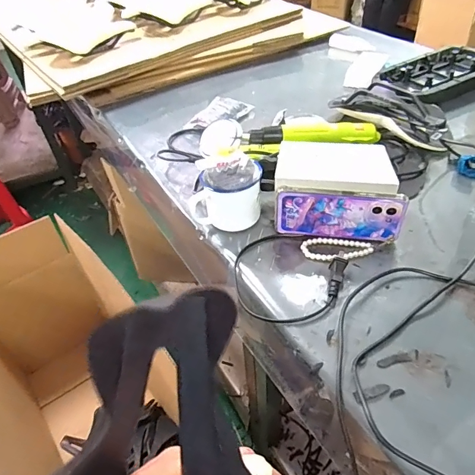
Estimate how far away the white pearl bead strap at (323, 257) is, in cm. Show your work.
Edges: (299, 247), (372, 252)
Actual size across the view ≈ 10.0 cm
Size in the image = √((372 - 299)² + (252 - 247)²) = 73 px
Focal length ≈ 400 px
Distance = focal length × actual size / size in the image = 400 × 10.0 / 73 = 54.8 cm
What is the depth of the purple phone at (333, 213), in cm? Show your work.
Edges: (274, 213), (404, 218)
Actual size across the view ≈ 17.5 cm
Size in the image = √((404 - 274)² + (218 - 213)²) = 130 px
Distance = focal length × actual size / size in the image = 400 × 17.5 / 130 = 53.8 cm
